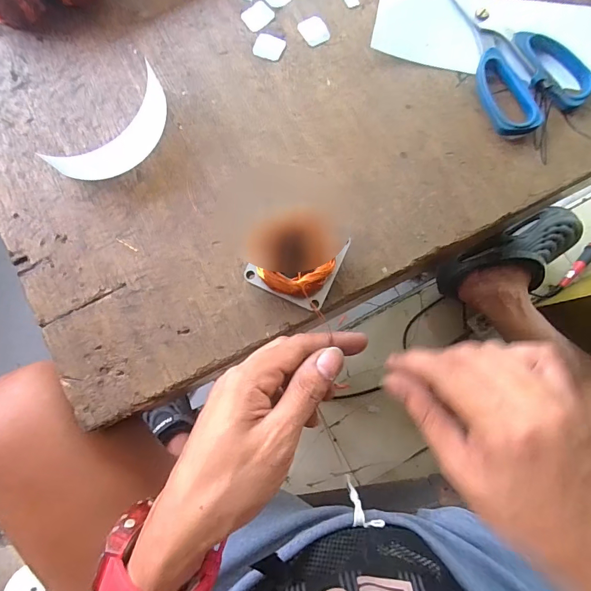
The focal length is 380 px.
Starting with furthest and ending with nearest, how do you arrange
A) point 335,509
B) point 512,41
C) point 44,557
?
point 335,509 → point 512,41 → point 44,557

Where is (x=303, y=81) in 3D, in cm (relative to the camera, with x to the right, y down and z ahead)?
(0.7, -18.1, 31.9)

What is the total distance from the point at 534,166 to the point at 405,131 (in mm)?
107

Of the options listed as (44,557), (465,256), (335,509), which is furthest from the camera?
(465,256)

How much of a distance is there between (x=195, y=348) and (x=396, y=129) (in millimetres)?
238

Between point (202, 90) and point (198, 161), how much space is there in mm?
65

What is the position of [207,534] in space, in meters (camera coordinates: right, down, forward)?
(-0.045, 0.122, 0.193)

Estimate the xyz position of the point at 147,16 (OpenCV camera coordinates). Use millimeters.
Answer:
(-130, -245, 331)

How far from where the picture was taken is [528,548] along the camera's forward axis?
19.0 cm

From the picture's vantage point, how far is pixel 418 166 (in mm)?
303

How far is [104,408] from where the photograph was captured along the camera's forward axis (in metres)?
0.28

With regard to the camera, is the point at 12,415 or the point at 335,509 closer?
the point at 12,415

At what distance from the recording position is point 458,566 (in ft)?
1.24

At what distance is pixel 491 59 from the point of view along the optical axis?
1.007 feet

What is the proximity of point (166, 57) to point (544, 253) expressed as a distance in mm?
662

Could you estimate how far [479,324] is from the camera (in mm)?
750

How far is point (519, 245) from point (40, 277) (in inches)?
28.14

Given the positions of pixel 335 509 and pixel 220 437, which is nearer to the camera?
pixel 220 437

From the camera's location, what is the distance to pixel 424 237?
29.6 cm

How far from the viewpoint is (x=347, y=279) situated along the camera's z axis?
29.0 cm

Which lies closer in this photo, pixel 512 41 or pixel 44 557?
pixel 44 557

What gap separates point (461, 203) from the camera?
299 millimetres

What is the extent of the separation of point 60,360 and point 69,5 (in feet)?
1.00
